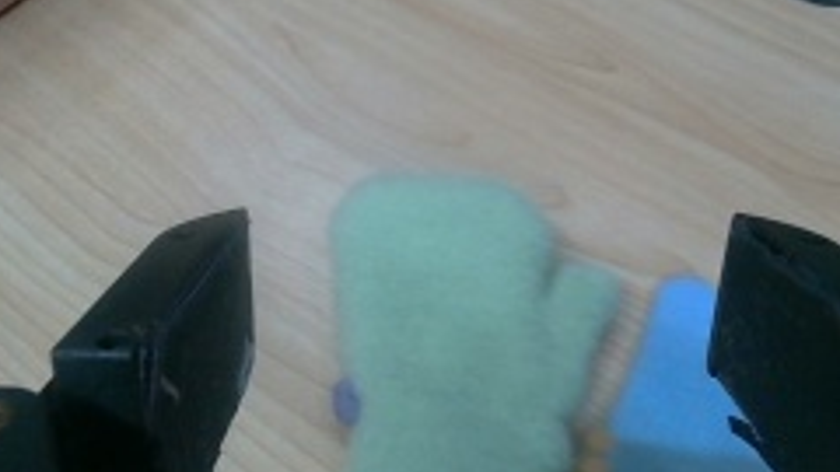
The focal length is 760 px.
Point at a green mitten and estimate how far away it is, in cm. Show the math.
Location: (474, 319)
Edge pixels: (345, 345), (584, 378)
Span in the image = √((584 - 345)² + (378 - 345)²) = 241 px
True span ≈ 7.0 cm
Distance = focal length · true span / span in the image = 760 · 7.0 / 241 = 22.1 cm
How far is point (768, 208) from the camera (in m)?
0.261
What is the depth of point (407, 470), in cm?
20.4
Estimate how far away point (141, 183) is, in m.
0.275
